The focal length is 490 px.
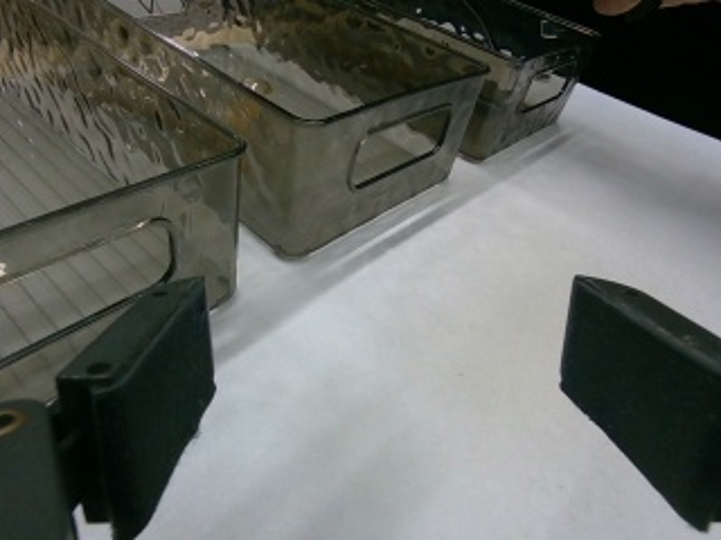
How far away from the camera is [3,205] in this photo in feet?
0.77

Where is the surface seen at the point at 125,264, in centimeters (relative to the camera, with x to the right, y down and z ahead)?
(-10.8, -0.3, 22.1)

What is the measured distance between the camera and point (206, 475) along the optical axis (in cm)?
16.1

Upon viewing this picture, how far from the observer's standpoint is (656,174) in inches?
16.08

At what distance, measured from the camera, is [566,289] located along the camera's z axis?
27.3cm

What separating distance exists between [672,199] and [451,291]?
0.24m

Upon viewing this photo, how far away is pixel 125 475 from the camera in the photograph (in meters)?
0.07

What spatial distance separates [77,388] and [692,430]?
0.09 meters

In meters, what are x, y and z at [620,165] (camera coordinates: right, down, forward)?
(0.216, -0.087, 0.409)

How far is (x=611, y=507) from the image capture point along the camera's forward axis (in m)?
0.18

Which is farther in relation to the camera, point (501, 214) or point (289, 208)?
point (501, 214)

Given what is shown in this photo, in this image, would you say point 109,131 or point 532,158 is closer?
point 109,131

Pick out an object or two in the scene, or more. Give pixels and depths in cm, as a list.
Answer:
- white tabletop (501, 259): 28.1 cm

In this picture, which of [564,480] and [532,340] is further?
[532,340]

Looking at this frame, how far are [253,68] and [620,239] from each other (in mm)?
318

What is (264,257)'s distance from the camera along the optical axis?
9.67 inches

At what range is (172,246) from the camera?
0.17m

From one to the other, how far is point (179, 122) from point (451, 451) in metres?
0.17
